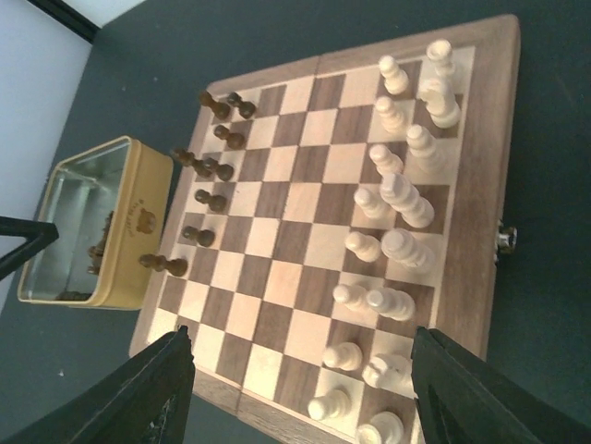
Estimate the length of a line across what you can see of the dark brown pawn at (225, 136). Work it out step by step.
True span ≈ 2.8 cm
Edges: (214, 131), (242, 144)
Span in the image = √((242 - 214)² + (144 - 131)²) = 31 px
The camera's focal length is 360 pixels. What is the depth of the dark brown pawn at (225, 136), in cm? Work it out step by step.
Depth = focal length · true span / span in the image = 360 · 2.8 / 31 = 32.5 cm
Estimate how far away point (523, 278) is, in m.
0.199
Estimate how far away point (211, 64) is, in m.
0.442
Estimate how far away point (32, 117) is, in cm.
69.1
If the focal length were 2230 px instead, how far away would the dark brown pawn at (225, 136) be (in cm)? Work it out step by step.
Depth = focal length · true span / span in the image = 2230 · 2.8 / 31 = 201.4 cm
